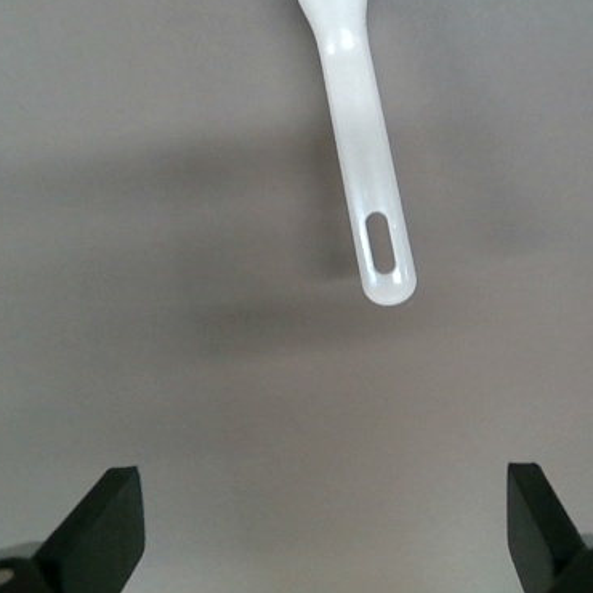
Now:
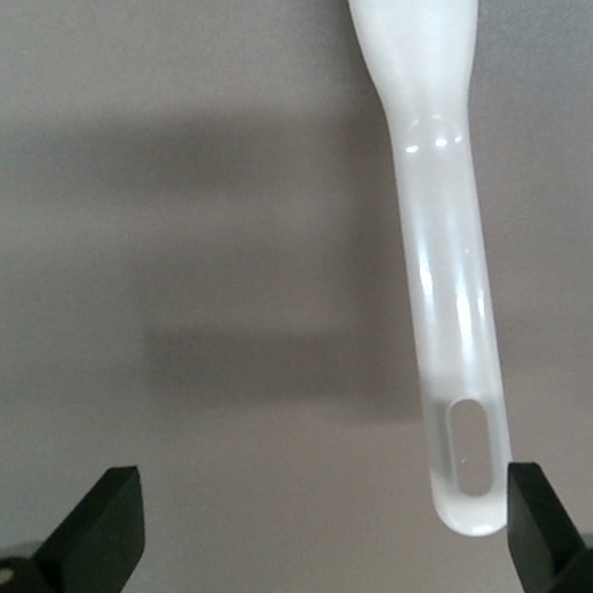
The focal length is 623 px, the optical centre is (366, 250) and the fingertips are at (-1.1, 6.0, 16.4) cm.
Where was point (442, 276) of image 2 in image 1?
[360, 138]
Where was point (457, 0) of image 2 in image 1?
out of view
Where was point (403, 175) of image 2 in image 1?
[327, 73]
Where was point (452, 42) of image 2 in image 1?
out of view
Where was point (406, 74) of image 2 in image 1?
[324, 6]
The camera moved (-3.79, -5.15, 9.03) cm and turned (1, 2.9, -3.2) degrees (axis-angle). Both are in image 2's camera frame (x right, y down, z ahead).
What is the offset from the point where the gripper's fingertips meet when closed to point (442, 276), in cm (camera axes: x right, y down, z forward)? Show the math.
Same point in image 1: (360, 138)
Lens distortion: small
Without the rotation = (360, 138) rotated by (-1, -2.9, 3.2) degrees = (334, 148)
Parallax in y = 148 - 276 = -128 px
Pixels from centre = 148 - 250 = -102 px
Depth = (focal length * move down - pixels from centre * move ahead) / parallax = (623 * (-5.15) - (-102) * 9.03) / (-128) = (-3208.45 - (-921.06)) / (-128) = -2287.39 / (-128) = 17.9 cm
Right of the camera = (x - centre x) * depth / focal length = (442 - 366) * 17.9 / 623 = 2.2 cm
Down from the camera = (y - centre y) * depth / focal length = (276 - 250) * 17.9 / 623 = 0.7 cm
Offset = (right, down, depth) - fingertips = (2.2, 0.7, 17.9) - (-1.1, 6.0, 16.4) = (3.3, -5.3, 1.5) cm
Between the fingers? no
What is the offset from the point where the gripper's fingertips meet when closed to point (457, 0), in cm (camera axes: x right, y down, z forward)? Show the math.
Same point in image 1: out of view, so can't triangulate
Depth: about 18.0 cm
Right of the camera = (x - centre x) * depth / focal length = (457 - 366) * 18.0 / 623 = 2.6 cm
Down from the camera = (y - centre y) * depth / focal length = (0 - 250) * 18.0 / 623 = -7.2 cm
Offset = (right, down, depth) - fingertips = (2.6, -7.2, 18.0) - (-1.1, 6.0, 16.4) = (3.7, -13.2, 1.6) cm
Between the fingers? no
